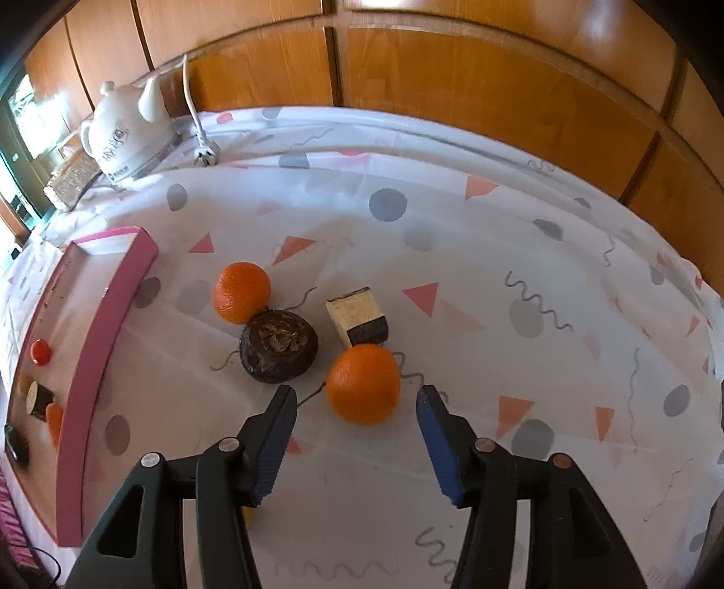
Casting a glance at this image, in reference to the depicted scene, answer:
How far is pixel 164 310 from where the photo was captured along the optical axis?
0.181m

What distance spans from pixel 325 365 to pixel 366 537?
4.07 inches

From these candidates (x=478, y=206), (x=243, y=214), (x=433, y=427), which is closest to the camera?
(x=433, y=427)

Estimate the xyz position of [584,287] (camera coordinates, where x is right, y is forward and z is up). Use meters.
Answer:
(0.181, 0.165, 0.022)

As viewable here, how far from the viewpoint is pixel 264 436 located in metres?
0.079

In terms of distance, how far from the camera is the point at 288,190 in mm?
225

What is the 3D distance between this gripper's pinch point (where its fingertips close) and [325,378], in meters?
0.034

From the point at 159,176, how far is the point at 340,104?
0.241 metres

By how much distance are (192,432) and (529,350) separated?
0.224m

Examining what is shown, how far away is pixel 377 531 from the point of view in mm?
116

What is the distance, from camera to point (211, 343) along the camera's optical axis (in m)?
0.169

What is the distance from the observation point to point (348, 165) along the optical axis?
0.698 ft

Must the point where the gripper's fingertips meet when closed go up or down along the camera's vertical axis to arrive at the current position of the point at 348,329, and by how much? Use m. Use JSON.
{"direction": "up", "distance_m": 0.030}

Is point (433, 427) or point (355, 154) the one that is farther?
point (355, 154)

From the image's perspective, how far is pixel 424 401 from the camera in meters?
0.104

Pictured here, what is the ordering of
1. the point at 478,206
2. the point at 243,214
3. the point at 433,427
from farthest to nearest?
the point at 243,214, the point at 478,206, the point at 433,427

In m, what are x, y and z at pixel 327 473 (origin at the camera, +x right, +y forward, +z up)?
(-0.015, 0.132, -0.085)

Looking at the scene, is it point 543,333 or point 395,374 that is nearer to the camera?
point 395,374

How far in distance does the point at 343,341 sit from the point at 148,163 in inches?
17.39

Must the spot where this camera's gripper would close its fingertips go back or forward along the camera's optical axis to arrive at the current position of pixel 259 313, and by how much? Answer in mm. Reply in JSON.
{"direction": "forward", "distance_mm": 30}

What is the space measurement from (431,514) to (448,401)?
67 millimetres

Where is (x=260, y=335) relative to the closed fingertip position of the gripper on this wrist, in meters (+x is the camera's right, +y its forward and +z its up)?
(-0.054, 0.020, 0.025)

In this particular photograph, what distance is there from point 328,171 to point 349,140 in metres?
0.077

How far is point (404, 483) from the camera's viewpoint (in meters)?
0.129

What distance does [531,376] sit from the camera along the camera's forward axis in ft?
0.499

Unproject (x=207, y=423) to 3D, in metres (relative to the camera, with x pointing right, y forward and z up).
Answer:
(-0.090, 0.143, -0.066)

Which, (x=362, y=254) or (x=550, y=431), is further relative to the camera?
(x=362, y=254)
